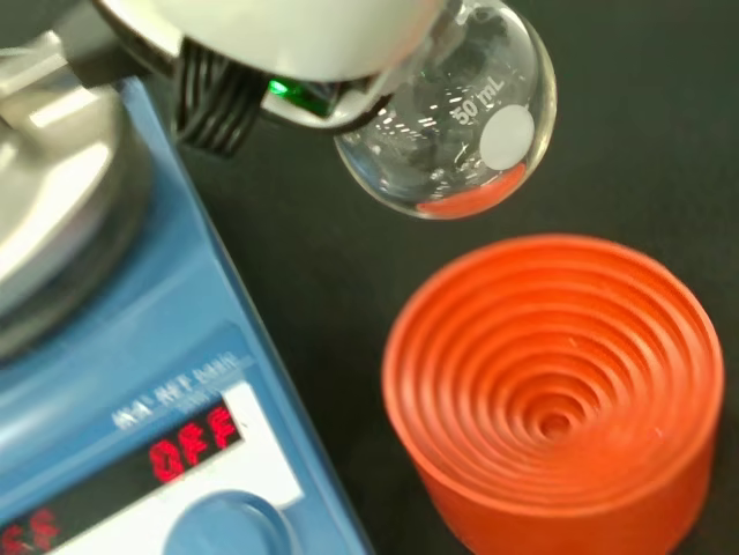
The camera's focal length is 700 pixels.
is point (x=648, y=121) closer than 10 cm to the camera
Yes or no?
no

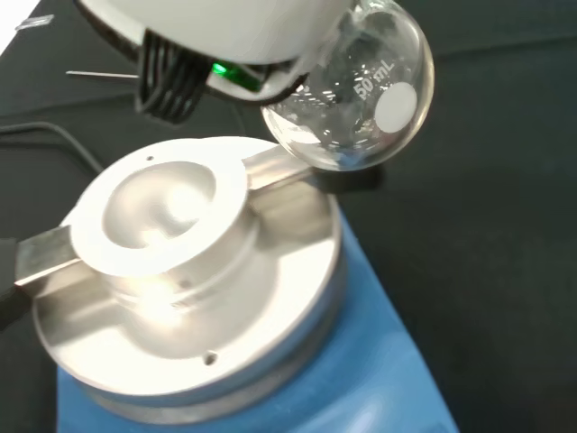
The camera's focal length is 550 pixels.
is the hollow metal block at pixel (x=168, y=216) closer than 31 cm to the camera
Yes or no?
yes

